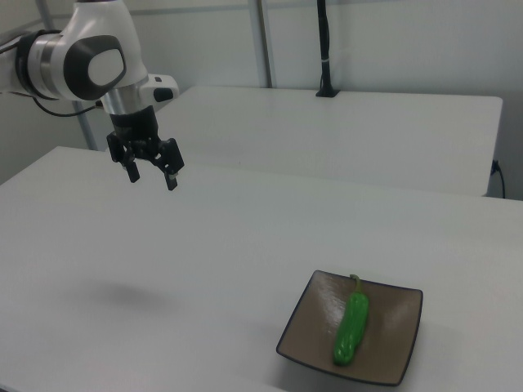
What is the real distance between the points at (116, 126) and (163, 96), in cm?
10.0
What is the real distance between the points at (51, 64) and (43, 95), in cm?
6.9
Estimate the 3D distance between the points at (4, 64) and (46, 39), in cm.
7.2
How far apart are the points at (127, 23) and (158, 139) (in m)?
0.206
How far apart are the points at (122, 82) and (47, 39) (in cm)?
12.5
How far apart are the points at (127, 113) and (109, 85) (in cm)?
10.5
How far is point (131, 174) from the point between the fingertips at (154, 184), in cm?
4.9
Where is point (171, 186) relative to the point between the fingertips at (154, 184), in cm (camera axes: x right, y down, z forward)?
3.9, 0.5, -3.1
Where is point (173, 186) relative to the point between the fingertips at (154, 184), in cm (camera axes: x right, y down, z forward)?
4.4, 0.5, -3.4
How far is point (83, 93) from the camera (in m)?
0.722
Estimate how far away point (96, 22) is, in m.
0.733
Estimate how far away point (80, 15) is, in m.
0.733
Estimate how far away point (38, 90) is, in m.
0.742
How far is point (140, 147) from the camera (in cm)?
89.5
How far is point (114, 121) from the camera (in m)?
0.856
